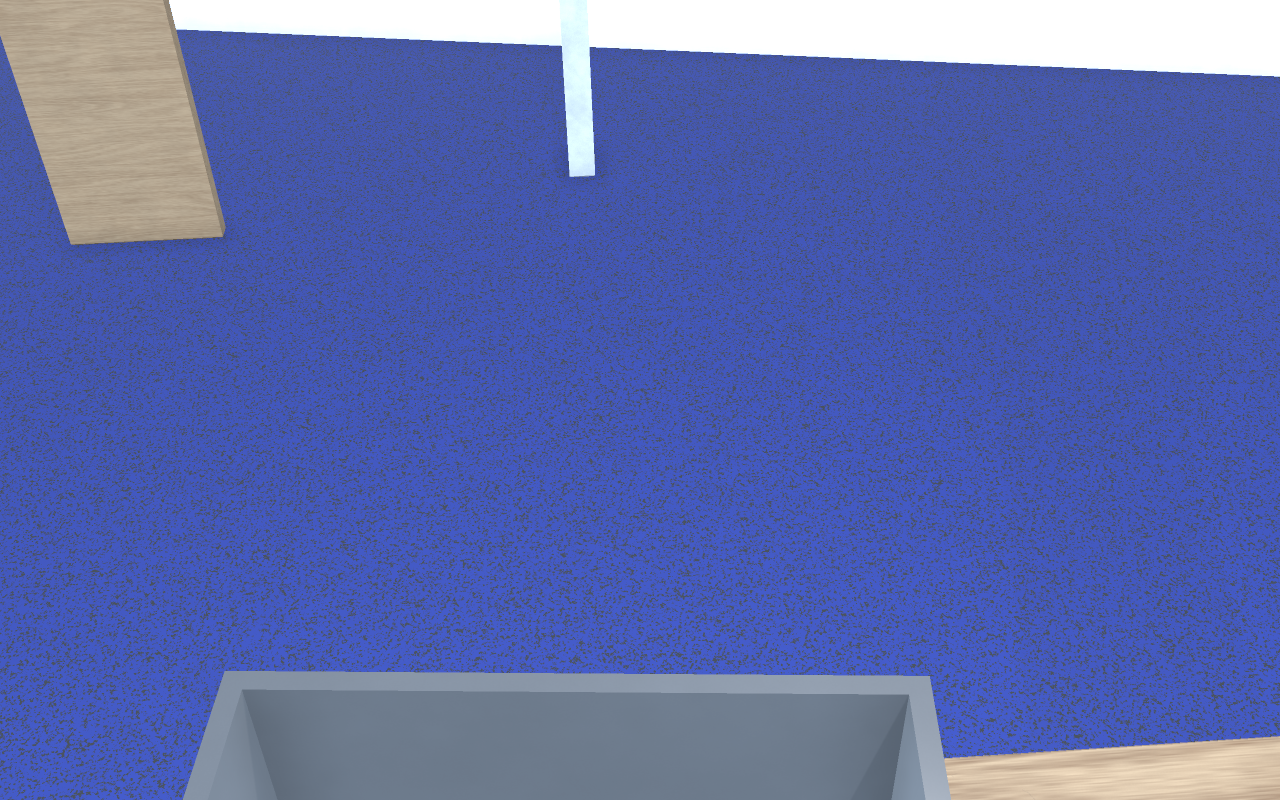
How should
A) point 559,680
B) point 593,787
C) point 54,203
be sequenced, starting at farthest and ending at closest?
point 54,203
point 593,787
point 559,680

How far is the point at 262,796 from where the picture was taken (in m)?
0.607

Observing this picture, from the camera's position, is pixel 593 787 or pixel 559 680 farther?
pixel 593 787

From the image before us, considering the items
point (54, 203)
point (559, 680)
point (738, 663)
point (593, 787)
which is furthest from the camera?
point (54, 203)

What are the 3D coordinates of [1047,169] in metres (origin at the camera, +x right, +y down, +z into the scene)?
(0.793, -0.449, 2.664)

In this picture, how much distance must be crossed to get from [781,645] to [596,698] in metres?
1.217

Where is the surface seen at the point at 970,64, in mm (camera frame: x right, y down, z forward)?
(728, -739, 3017)

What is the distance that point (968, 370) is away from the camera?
86.16 inches

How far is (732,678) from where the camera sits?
1.895ft

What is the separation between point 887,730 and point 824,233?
198.4 centimetres

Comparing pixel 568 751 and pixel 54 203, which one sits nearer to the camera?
pixel 568 751

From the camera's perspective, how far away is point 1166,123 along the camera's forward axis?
2.796 meters

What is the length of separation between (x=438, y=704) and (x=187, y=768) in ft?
3.897

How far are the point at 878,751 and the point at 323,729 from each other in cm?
24.1

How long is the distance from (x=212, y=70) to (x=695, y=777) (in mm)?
2797

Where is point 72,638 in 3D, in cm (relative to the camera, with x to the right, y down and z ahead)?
(-74.4, 31.3, 179.4)

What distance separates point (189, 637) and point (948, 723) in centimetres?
97.6

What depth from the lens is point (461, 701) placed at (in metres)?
0.580

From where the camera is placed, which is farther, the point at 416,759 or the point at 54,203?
the point at 54,203

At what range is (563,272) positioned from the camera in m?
2.424

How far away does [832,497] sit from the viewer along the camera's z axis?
1.970 meters

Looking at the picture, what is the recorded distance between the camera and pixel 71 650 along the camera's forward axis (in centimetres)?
177.8

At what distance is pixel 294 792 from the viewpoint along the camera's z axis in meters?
0.625
